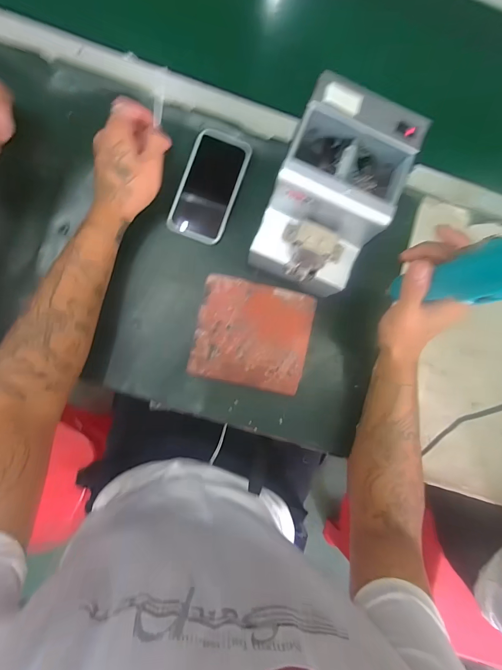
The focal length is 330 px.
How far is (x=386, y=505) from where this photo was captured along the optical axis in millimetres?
394

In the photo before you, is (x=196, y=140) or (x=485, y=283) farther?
(x=196, y=140)

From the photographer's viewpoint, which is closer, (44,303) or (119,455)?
(44,303)

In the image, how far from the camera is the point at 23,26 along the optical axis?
0.443 metres

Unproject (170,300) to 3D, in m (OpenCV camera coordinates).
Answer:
(-0.113, -0.048, 0.456)

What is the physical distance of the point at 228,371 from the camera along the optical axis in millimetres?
410

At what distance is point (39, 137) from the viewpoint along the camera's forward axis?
17.23 inches

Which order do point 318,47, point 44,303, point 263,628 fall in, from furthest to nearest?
1. point 318,47
2. point 44,303
3. point 263,628

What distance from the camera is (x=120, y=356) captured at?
1.457 ft

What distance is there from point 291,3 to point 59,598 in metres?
0.775

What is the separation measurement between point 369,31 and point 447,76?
5.55 inches

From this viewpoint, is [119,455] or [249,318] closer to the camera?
[249,318]

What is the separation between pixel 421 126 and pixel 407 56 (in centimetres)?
25.1

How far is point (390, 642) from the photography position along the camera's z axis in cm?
27.1

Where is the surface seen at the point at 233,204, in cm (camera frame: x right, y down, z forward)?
(-2.4, -18.2, 45.4)

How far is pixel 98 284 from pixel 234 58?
18.32 inches

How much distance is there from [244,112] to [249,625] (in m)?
0.598

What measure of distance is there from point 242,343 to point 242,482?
0.862 ft

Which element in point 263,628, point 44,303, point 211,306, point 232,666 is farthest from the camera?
point 211,306

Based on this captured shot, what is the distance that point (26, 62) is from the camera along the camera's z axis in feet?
1.405

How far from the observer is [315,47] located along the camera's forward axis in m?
0.524

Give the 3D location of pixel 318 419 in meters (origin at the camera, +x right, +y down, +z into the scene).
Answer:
(0.097, 0.121, 0.464)

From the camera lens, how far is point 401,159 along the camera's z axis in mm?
339
